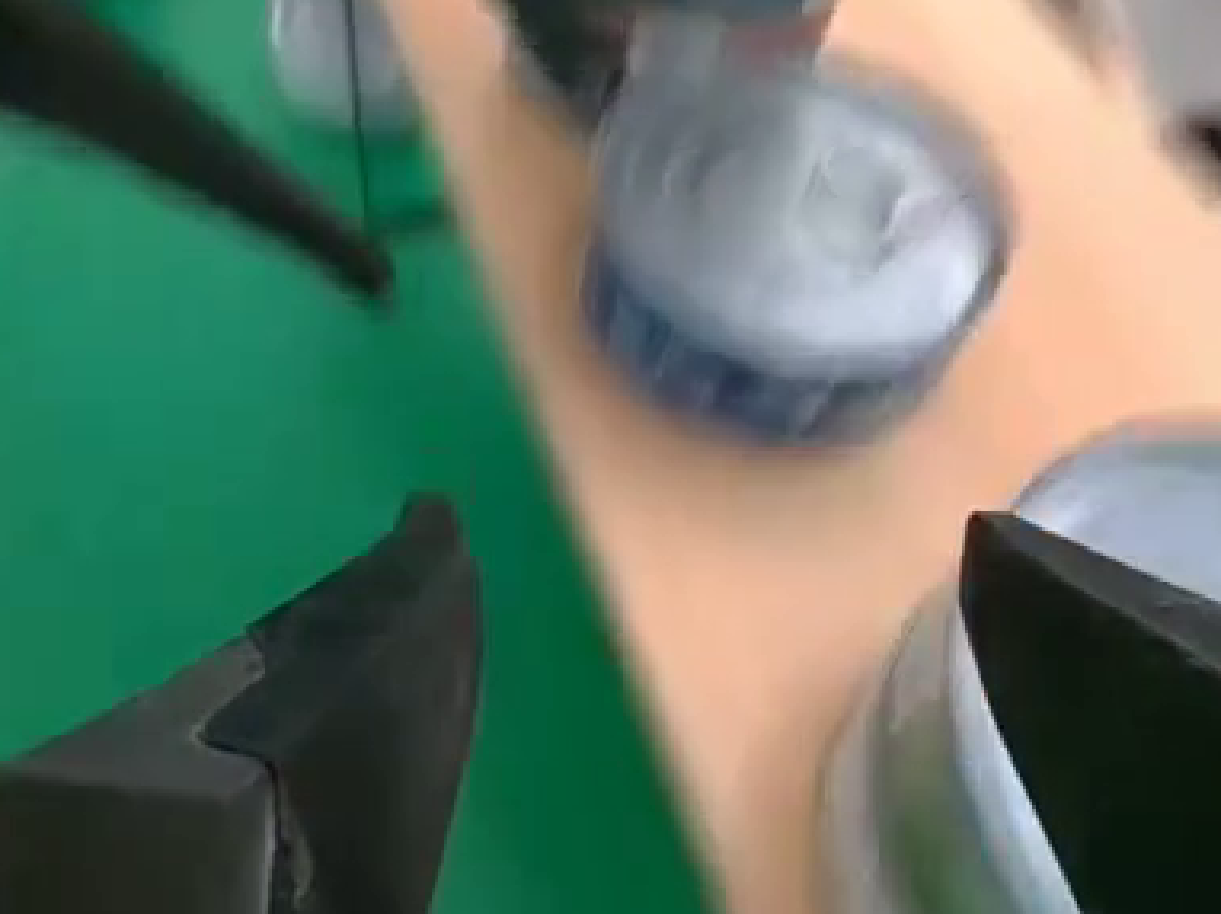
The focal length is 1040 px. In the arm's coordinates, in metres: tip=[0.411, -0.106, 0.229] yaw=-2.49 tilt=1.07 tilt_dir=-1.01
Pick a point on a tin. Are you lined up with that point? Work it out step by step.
Tin: pixel (797, 257)
Going straight down, the gripper lands: below the picture
Error right in the picture ~ 0.027 m
Error up in the picture ~ 0.089 m
Picture right, in the arm's axes = (cos(yaw), sin(yaw)) = (cos(-2.49), sin(-2.49)) = (-0.795, -0.606)
Picture up, in the arm's axes = (-sin(yaw), cos(yaw)) = (0.606, -0.795)
Move = error right * picture right + error up * picture up = 0.027 * (-0.795, -0.606) + 0.089 * (0.606, -0.795) = (0.032, -0.087) m
Target = tip + move = (0.411, -0.106) + (0.032, -0.087) = (0.443, -0.193) m
Distance to move = sqrt(0.032**2 + (-0.087)**2) = 0.093 m
Lined up (within 0.02 m)? 0.093 >= 0.02, so no
